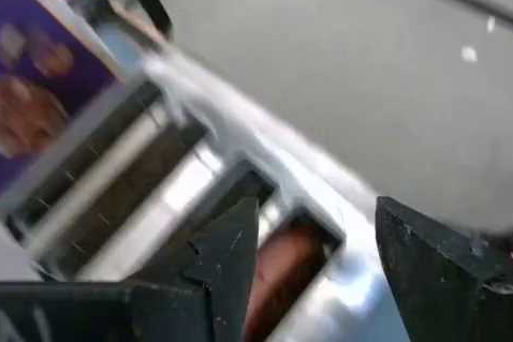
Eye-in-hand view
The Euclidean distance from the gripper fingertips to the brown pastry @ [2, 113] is 328 mm.
